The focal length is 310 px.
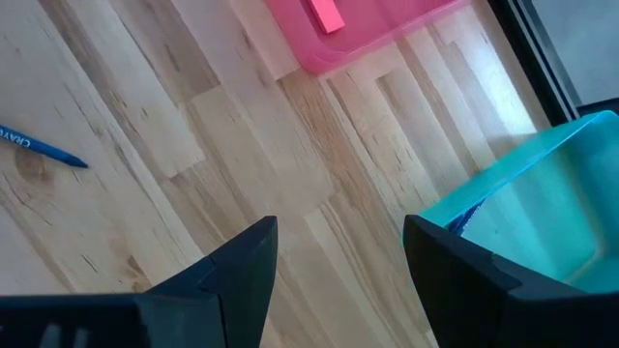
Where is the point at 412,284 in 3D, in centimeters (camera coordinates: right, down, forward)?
(9.7, 11.0, 31.4)

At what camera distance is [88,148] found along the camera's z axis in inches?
9.54

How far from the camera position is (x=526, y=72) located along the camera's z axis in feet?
1.23

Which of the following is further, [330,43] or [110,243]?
[330,43]

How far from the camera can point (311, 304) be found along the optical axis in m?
0.28

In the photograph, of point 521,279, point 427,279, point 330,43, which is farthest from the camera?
point 330,43

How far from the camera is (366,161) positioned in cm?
30.9

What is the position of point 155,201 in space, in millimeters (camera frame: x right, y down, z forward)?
(-131, 22, 253)

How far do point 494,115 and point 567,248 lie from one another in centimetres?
18.6

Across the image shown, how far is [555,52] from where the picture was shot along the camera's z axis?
37.4cm

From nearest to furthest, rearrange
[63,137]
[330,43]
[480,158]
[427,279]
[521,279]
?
[521,279]
[427,279]
[63,137]
[330,43]
[480,158]

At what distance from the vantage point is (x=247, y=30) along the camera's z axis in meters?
0.28

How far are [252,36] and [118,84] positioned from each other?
12.1 centimetres

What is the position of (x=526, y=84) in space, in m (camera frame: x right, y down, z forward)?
(0.254, -0.109, 0.375)

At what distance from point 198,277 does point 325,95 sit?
26.0 cm

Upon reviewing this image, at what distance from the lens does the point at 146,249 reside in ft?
0.82

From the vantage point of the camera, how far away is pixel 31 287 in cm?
22.5

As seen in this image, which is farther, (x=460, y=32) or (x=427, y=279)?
(x=460, y=32)

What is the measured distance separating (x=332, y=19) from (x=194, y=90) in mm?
145

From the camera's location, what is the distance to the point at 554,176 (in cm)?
37.6

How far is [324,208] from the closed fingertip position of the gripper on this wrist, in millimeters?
185

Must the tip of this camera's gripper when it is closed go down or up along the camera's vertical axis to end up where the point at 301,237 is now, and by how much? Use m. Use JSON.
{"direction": "down", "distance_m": 0.038}

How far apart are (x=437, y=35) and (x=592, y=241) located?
0.32m

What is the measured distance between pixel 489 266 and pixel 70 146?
11.31 inches

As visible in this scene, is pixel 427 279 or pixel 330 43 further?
pixel 330 43

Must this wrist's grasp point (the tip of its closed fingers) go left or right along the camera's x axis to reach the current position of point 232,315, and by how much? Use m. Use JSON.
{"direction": "left", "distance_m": 0.027}

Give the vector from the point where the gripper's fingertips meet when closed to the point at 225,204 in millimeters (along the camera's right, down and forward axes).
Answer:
(-88, 7, 160)
